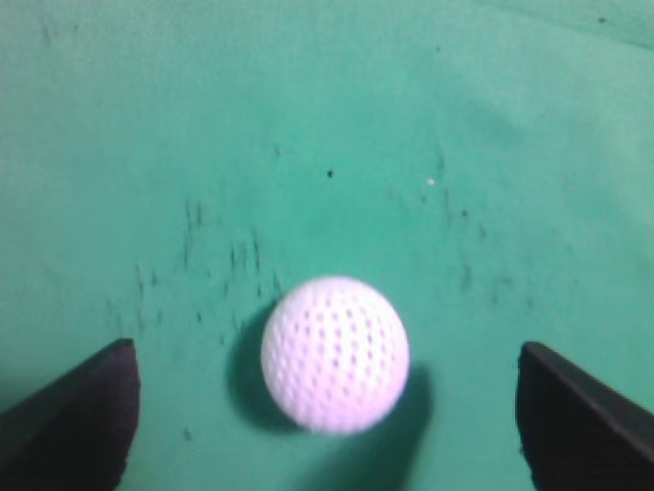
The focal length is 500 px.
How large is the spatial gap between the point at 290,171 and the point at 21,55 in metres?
0.085

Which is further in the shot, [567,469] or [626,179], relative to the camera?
[626,179]

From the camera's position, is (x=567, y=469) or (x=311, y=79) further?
(x=311, y=79)

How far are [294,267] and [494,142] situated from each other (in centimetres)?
7.3

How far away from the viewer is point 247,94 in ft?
0.497

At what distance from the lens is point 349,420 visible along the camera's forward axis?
12.6 cm

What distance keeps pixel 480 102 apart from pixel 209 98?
0.082m

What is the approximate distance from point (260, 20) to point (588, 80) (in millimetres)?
101

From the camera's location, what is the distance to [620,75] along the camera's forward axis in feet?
0.507

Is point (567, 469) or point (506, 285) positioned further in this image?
point (506, 285)

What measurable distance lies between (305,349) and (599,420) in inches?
2.56

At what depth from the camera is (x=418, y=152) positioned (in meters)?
0.155

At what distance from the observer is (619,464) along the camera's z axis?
0.080 metres

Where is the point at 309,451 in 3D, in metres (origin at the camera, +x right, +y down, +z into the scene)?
(-0.007, 0.072, 0.163)

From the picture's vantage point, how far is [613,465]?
8.2cm

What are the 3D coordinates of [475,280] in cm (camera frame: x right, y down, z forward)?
(4.6, 1.7, 15.9)

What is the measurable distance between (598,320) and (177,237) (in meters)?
0.136

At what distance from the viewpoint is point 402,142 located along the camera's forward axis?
6.08 inches

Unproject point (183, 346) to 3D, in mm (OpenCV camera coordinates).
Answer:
(-46, 37, 158)

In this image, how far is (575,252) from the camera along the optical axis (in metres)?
0.159

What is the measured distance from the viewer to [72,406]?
8.8 cm
